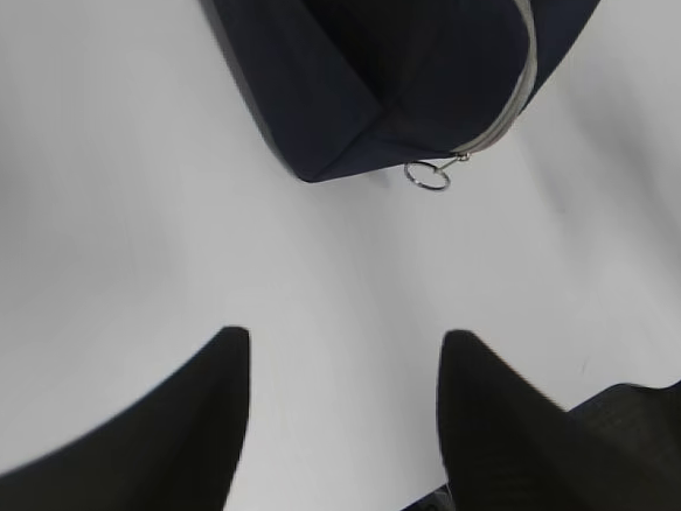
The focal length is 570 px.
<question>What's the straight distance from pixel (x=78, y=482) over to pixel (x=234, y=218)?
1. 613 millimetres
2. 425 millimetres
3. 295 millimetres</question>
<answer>3</answer>
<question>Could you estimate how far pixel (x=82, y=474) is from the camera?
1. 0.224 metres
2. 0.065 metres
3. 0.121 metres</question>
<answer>2</answer>
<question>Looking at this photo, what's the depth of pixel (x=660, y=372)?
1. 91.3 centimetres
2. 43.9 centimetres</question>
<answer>2</answer>
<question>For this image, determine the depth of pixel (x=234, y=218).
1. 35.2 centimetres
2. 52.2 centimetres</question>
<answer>1</answer>
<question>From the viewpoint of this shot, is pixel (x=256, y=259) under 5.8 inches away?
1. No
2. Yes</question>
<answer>1</answer>
